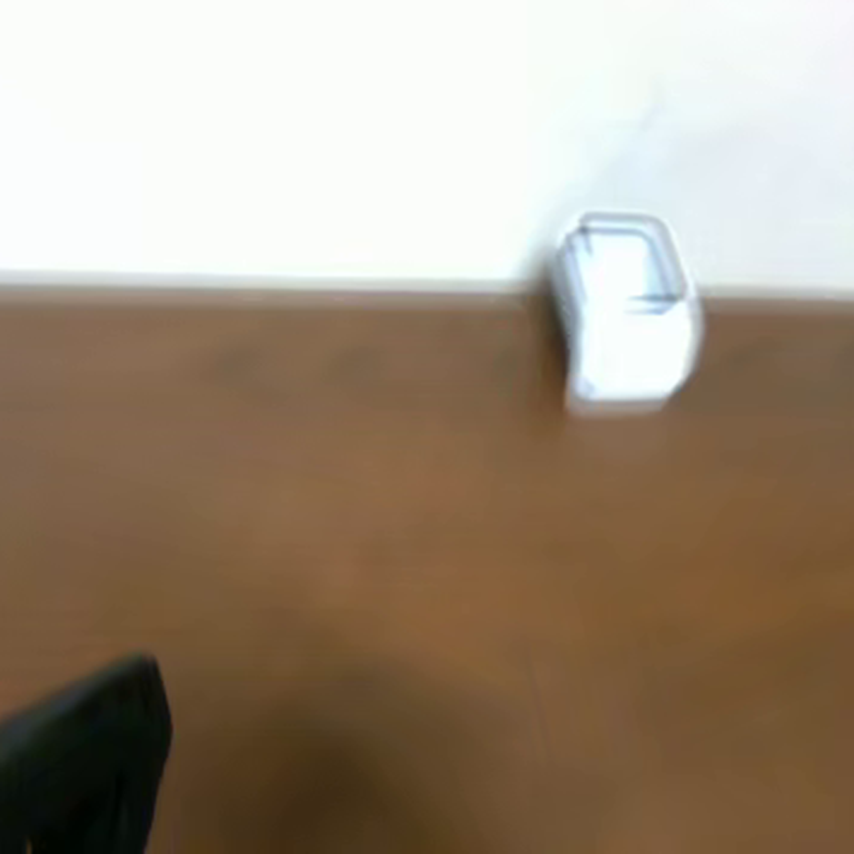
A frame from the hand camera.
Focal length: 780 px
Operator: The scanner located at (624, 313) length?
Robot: about 150 millimetres
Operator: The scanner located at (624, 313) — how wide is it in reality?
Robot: about 104 millimetres
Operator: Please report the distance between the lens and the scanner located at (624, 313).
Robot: about 537 millimetres
